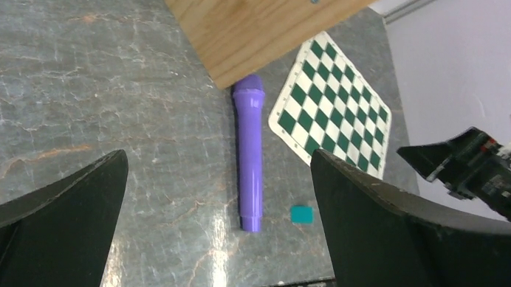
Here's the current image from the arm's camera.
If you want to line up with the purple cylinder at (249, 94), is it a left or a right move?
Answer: right
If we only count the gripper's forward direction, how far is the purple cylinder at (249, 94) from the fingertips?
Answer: 253 millimeters
